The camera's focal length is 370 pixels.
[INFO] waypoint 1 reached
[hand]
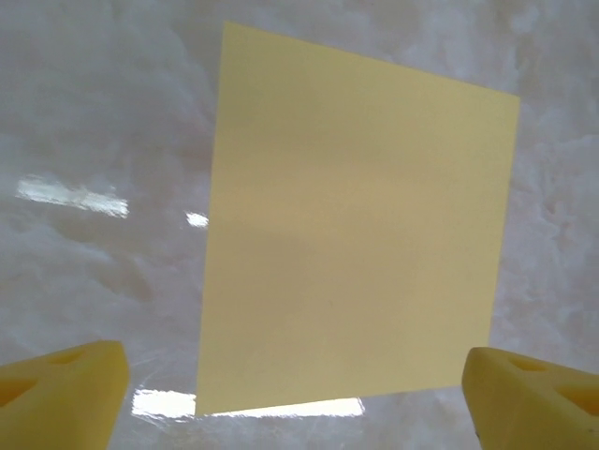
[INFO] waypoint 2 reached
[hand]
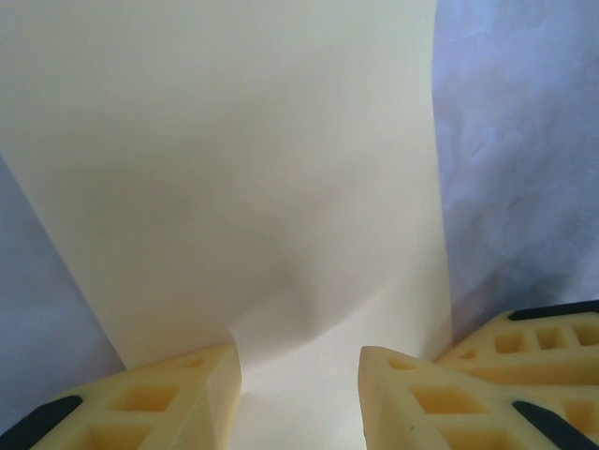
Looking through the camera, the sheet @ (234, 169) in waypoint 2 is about 8 cm away.
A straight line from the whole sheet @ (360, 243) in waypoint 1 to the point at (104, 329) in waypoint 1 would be 13 cm long.
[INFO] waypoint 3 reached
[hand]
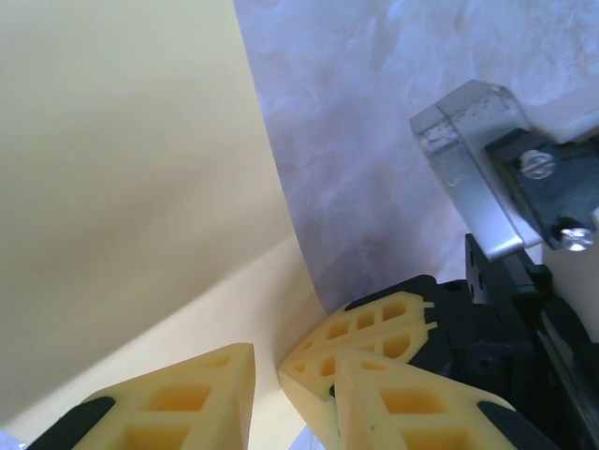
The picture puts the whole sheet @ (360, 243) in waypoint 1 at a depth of 21 cm.
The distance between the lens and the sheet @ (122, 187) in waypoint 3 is 10 cm.
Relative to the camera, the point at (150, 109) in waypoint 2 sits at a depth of 7 cm.
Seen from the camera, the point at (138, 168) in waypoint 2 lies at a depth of 7 cm.
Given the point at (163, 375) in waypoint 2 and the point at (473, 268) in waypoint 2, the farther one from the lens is the point at (473, 268) in waypoint 2.
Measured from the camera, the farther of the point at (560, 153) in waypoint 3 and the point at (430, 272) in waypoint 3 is the point at (430, 272) in waypoint 3.
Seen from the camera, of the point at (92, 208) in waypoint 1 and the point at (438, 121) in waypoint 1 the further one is the point at (438, 121) in waypoint 1.
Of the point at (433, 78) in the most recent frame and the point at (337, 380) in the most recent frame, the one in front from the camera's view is the point at (337, 380) in the most recent frame.
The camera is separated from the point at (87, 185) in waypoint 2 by 6 cm.
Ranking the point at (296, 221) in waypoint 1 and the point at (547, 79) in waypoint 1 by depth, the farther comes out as the point at (547, 79) in waypoint 1.
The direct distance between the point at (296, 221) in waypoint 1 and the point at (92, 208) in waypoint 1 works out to 9 cm.
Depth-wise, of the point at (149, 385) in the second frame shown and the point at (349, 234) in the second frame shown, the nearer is the point at (149, 385) in the second frame shown.
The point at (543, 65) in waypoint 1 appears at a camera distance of 24 cm.
